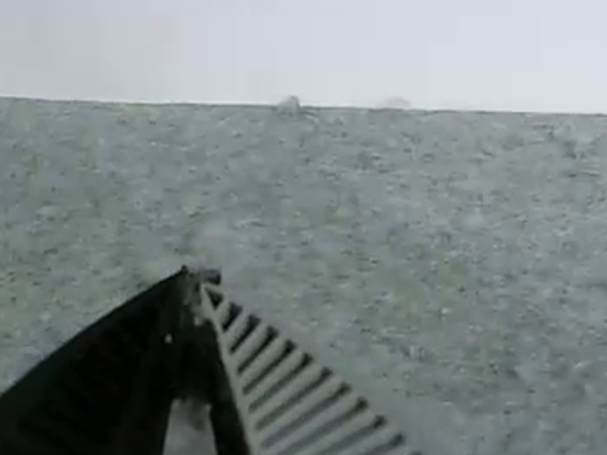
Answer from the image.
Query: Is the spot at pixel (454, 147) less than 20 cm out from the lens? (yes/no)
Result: No
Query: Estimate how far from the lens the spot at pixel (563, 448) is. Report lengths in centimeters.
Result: Close to 26.9 cm.
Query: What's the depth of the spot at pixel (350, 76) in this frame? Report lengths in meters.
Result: The camera is 0.459 m from the spot at pixel (350, 76).
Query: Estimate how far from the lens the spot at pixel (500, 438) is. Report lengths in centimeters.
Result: Approximately 27.1 cm.
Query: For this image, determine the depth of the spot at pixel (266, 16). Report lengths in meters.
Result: Estimated at 0.438 m.
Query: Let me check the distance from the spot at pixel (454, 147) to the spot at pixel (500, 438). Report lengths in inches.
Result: My estimate is 7.8 in.
